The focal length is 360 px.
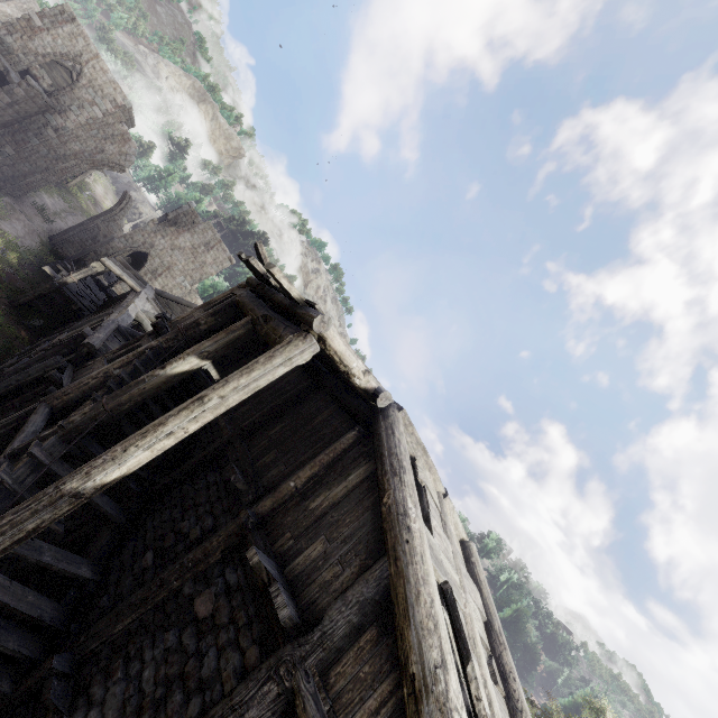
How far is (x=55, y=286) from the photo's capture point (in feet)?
61.6

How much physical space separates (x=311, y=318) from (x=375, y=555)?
135 inches

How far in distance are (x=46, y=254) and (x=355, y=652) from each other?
32.2 m

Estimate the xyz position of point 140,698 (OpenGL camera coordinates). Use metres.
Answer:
(-2.60, -4.04, -4.28)

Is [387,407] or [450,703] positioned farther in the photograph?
[387,407]

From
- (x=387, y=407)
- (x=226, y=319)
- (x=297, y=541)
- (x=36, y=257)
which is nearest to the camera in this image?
(x=297, y=541)

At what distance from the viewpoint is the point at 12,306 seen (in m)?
18.5

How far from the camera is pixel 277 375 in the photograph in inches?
219

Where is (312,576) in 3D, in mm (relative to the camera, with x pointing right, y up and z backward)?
(-616, -2870, -4746)

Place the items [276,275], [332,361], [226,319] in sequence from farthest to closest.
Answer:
[226,319]
[332,361]
[276,275]

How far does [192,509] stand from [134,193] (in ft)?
269

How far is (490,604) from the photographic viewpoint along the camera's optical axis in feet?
25.1

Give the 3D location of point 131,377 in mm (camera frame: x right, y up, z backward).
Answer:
(-4974, -405, -7859)

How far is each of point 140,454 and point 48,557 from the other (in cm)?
284

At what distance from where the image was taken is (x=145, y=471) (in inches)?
300

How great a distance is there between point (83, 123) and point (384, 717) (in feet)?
118

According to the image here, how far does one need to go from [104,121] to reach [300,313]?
31658mm

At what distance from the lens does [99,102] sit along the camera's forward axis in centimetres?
2559

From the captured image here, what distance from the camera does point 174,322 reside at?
35.1 feet

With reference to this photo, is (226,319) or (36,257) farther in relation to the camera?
(36,257)

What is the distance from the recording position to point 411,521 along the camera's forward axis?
474cm

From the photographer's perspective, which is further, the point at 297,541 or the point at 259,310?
the point at 259,310

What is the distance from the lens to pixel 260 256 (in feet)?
27.0
